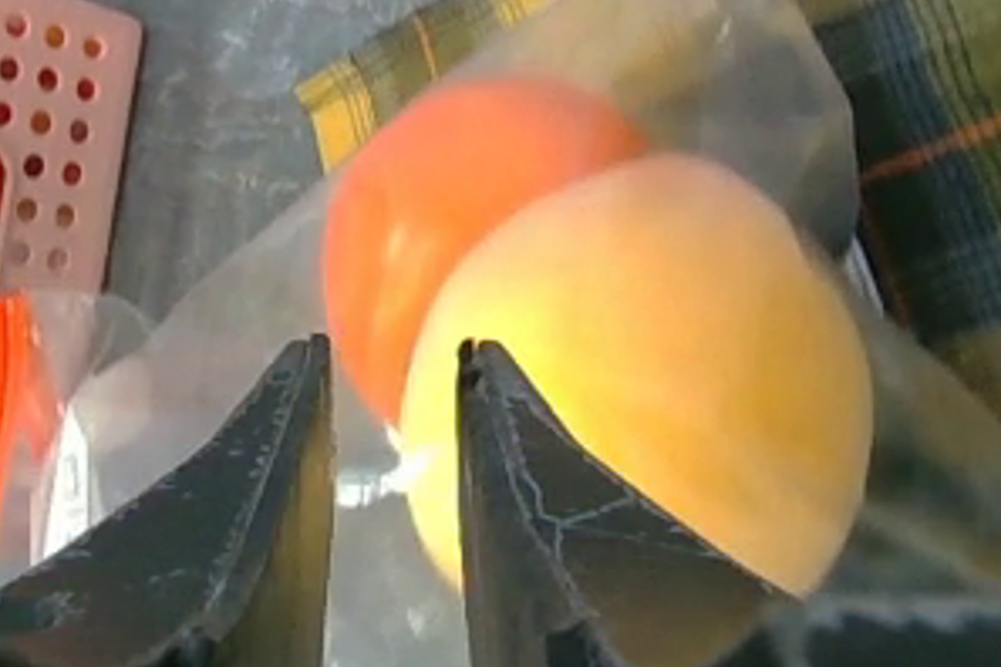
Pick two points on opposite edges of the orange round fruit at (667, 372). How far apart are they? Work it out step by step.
Physical span: about 7.5 cm
Edge pixels: (413, 367), (868, 376)
Span in pixels = sqrt((868 - 413)^2 + (376 - 367)^2) = 455 px
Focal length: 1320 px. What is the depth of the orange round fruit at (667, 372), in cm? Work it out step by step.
Depth = focal length * physical span / span in pixels = 1320 * 7.5 / 455 = 21.8 cm
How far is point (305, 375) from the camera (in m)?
0.13
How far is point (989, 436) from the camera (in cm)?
24.7
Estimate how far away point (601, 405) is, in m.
0.20
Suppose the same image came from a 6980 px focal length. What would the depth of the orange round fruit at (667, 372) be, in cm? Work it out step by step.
Depth = focal length * physical span / span in pixels = 6980 * 7.5 / 455 = 115.1 cm
